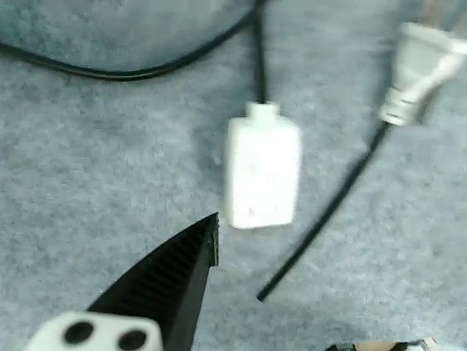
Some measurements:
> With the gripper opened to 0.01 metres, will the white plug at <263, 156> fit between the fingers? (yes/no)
no
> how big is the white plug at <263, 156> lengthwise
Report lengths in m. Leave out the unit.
0.058
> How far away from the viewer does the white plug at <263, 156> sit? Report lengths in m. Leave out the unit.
0.142
